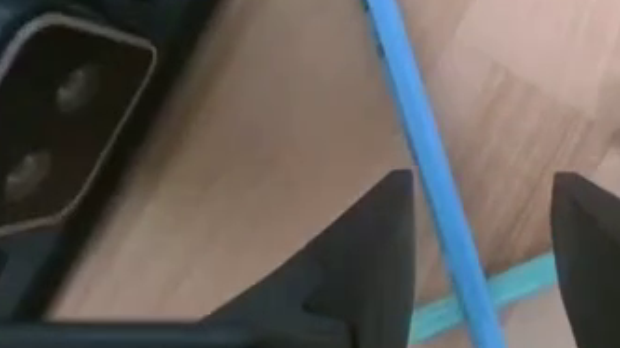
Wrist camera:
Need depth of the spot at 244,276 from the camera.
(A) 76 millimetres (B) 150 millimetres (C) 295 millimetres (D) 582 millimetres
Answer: B
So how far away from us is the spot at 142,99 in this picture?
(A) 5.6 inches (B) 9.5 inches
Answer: A
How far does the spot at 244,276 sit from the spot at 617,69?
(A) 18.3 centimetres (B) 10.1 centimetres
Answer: B
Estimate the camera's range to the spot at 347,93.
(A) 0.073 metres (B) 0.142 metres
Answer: B
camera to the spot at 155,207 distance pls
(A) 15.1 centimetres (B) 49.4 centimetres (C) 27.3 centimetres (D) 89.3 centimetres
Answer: A
